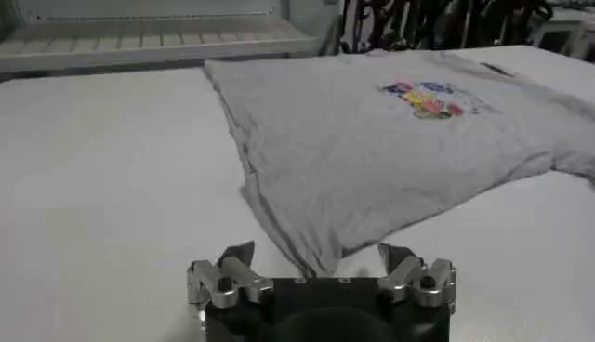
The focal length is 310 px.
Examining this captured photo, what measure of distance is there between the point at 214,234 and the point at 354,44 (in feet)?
3.663

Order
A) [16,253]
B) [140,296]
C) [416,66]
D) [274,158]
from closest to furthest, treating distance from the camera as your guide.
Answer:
[140,296] → [16,253] → [274,158] → [416,66]

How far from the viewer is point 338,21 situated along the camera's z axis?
1.291 metres

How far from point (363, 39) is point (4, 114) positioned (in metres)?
1.135

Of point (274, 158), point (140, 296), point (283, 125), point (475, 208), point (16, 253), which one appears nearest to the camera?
point (140, 296)

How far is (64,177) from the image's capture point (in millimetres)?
312

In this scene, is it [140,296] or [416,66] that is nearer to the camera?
[140,296]

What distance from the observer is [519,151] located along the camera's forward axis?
0.381 metres

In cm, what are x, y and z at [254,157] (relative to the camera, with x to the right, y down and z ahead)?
(-5.0, -2.0, 35.0)

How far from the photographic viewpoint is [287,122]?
1.384 ft

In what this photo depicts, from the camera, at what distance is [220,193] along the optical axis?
30.2 cm

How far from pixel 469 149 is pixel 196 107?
14.82 inches

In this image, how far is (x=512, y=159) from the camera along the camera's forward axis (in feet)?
1.203

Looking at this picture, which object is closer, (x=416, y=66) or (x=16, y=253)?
(x=16, y=253)

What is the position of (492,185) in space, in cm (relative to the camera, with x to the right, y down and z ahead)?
(20.9, 1.1, 32.9)

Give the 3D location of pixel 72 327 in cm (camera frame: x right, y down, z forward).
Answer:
(-14.4, 9.8, 19.5)

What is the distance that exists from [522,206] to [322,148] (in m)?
0.216

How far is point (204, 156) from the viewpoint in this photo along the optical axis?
1.153 feet

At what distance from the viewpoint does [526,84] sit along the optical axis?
1.884ft

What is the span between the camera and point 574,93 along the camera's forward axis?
556mm

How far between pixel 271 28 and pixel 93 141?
916mm

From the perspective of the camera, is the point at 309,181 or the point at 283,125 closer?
the point at 309,181

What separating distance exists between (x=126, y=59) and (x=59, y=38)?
0.241 m
